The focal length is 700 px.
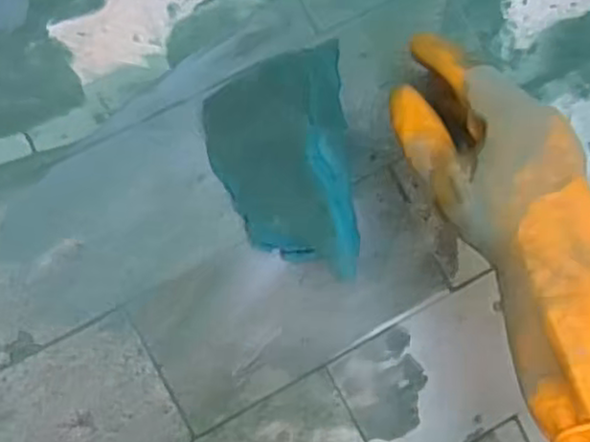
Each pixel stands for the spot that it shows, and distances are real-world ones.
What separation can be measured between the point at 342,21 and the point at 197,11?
0.099m

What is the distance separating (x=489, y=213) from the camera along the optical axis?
367mm

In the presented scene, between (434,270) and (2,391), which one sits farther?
(434,270)

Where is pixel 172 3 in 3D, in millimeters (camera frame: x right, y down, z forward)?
(-81, -145, 470)

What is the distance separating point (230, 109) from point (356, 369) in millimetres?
197

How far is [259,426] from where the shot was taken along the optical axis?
47.3 cm

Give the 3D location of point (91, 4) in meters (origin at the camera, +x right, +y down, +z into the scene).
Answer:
(-0.132, -0.141, 0.460)

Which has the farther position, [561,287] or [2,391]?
[2,391]

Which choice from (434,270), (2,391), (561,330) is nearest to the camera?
(561,330)

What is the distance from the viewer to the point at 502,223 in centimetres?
36.3

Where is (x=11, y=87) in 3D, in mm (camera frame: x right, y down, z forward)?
(-181, -85, 451)

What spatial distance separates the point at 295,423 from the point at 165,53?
10.38 inches

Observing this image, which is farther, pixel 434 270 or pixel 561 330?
pixel 434 270

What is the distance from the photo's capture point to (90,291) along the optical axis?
18.03 inches

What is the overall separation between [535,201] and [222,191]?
20.4 centimetres

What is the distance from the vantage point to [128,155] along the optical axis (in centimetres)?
46.1

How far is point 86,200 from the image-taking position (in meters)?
0.456

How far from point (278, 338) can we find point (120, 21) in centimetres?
23.4

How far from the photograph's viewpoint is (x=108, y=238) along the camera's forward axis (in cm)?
45.9

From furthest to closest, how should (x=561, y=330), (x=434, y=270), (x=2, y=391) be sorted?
(x=434, y=270) > (x=2, y=391) > (x=561, y=330)

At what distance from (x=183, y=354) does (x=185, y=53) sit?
201mm

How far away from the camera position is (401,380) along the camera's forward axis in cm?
49.1

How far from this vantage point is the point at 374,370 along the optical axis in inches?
19.23
